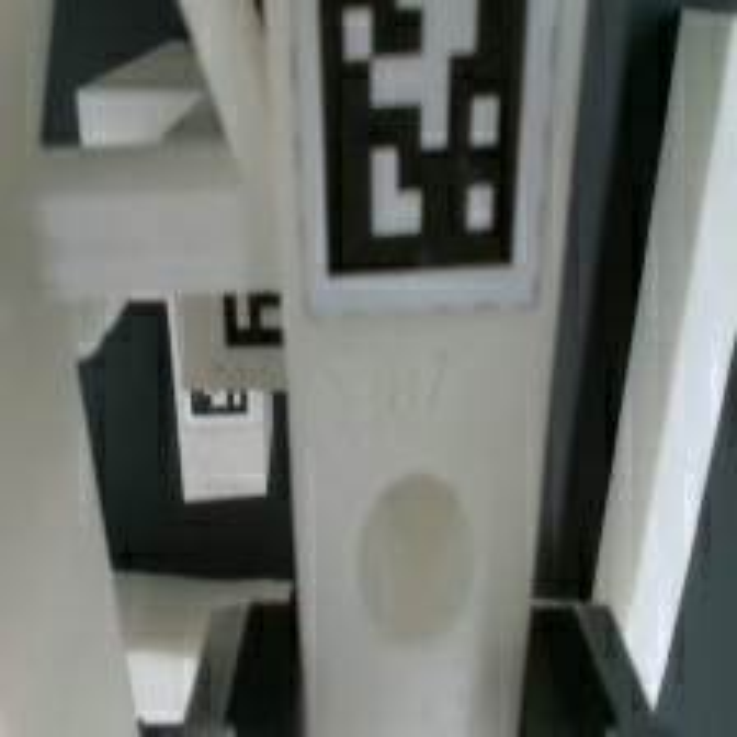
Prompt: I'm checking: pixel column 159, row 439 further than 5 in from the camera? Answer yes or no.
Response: Yes

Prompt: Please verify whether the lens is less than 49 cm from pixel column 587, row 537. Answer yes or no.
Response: Yes

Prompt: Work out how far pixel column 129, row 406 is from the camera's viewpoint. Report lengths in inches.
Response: Roughly 9 in

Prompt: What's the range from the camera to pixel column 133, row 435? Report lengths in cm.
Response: Roughly 22 cm

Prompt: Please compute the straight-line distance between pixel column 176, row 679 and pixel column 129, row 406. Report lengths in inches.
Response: Roughly 3 in

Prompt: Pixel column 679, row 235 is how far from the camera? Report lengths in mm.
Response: Roughly 185 mm

